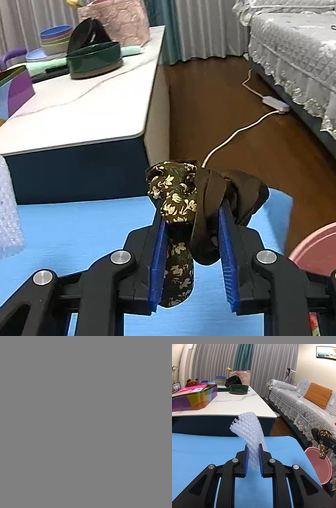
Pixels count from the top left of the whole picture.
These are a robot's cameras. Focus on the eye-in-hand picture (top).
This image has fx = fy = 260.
> How far apart, point to point, are the power strip at (275, 103) and the brown floral cloth scrap at (189, 198)? No need to be exact.
~117cm.
> Could you estimate how far the power strip at (275, 103) is from the camera? No need to be exact.
~112cm.
> Length of the straight line joining the surface at (250, 59) and the surface at (246, 95)? No need to be exact.
~39cm.
> Give me the direct distance from the surface at (157, 274) to the surface at (175, 209). No need to be exact.
~4cm.
> How far does the brown floral cloth scrap at (189, 198) lie from the point of view of this shot? No need to be exact.
~11cm.
> Distance of the surface at (287, 213) from the lens? No need to be exact.
~42cm.
